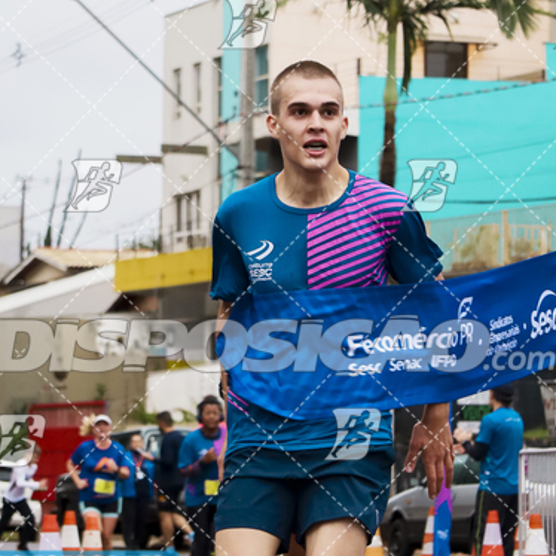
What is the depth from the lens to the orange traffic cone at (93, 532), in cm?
1226.6
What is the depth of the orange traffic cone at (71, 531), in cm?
1282.0
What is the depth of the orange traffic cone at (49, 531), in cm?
1028.1
